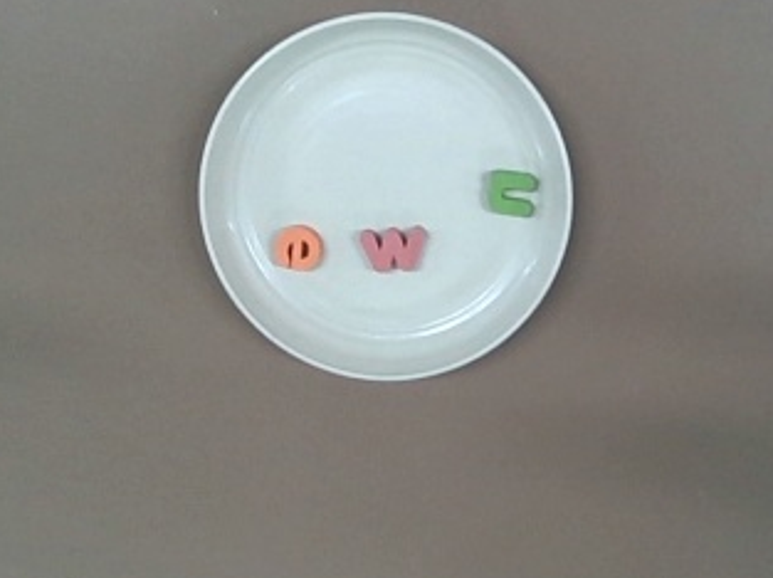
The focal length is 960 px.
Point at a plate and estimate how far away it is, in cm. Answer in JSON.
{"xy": [369, 129], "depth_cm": 51.8}
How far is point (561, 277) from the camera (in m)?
0.538
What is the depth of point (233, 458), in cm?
57.3
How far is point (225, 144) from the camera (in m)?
0.511
